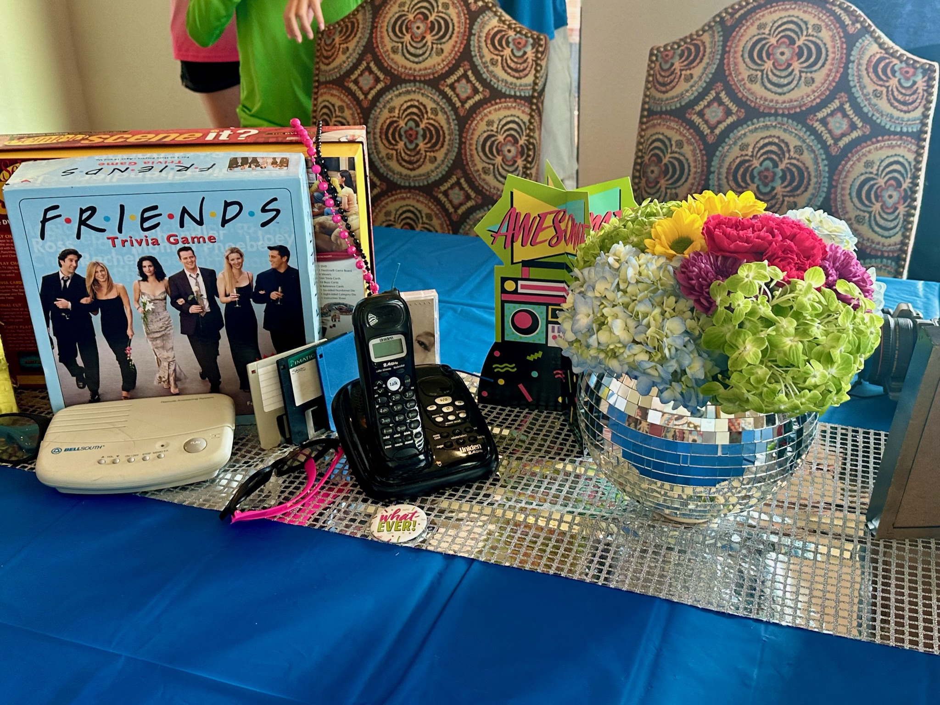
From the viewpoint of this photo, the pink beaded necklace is 116.0 cm away.
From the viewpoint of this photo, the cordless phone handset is 107.1 cm away.
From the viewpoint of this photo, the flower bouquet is 89.6 cm away.
